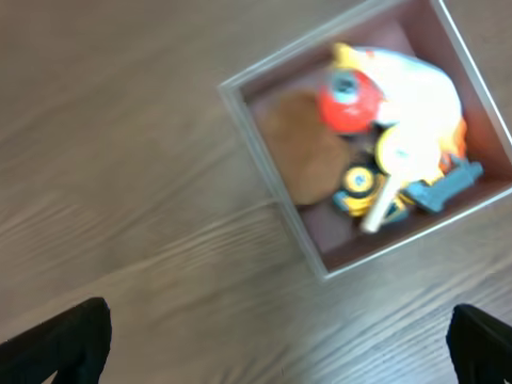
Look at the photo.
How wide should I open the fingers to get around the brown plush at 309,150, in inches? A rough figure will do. approx. 2 inches
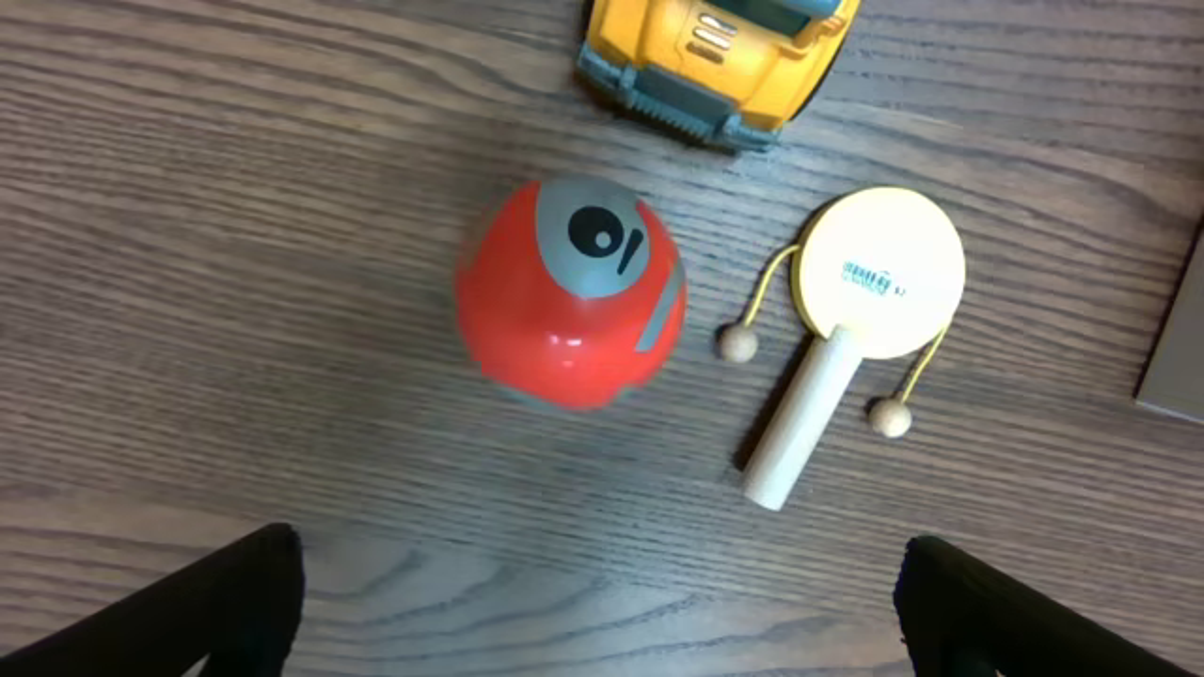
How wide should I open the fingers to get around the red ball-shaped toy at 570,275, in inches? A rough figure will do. approx. 2 inches
